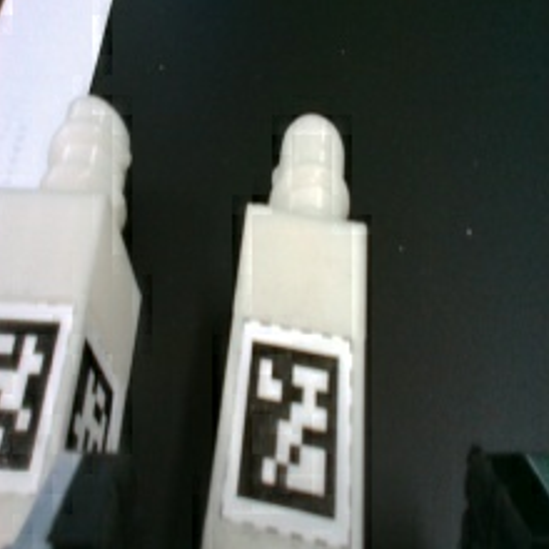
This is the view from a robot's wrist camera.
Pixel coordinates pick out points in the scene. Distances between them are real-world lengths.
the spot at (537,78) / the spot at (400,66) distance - 0.054 meters
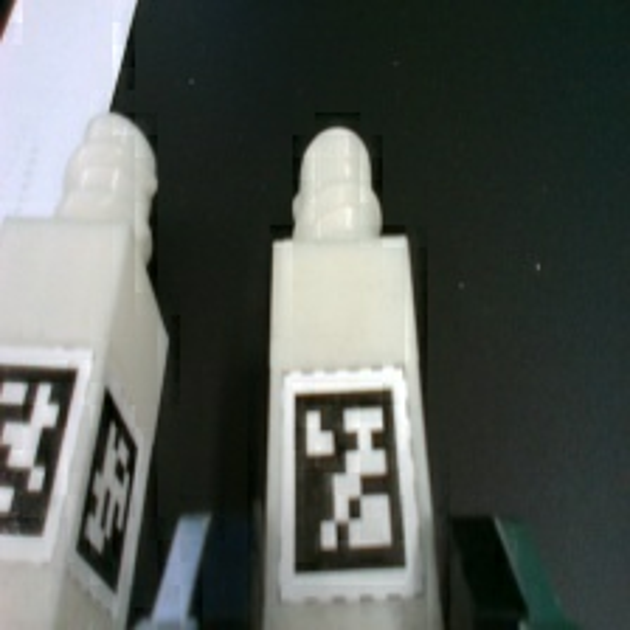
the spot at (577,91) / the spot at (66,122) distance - 0.178 meters
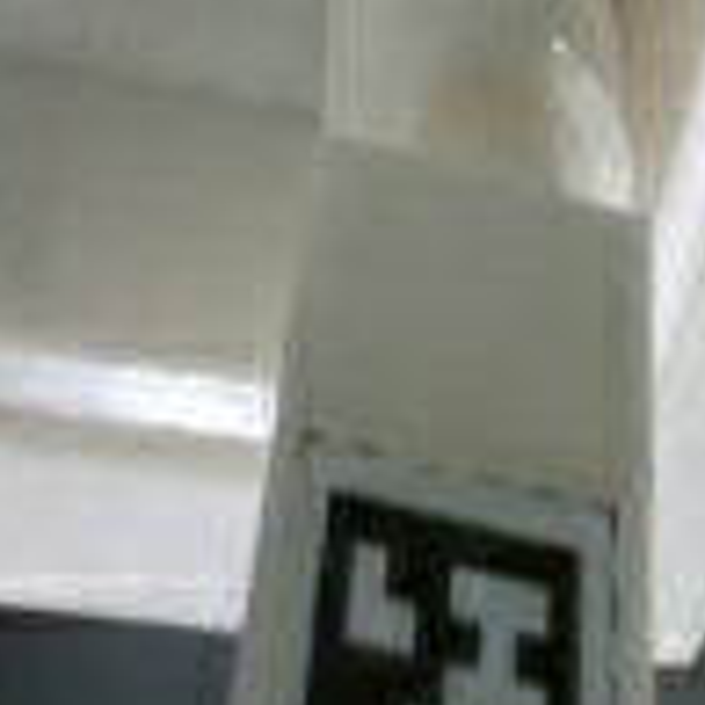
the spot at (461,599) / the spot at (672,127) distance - 0.045 meters
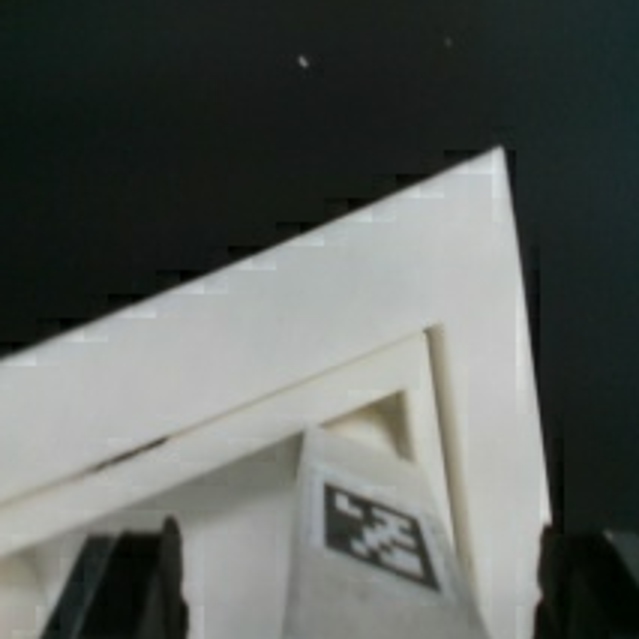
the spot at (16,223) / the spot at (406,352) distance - 0.118 meters
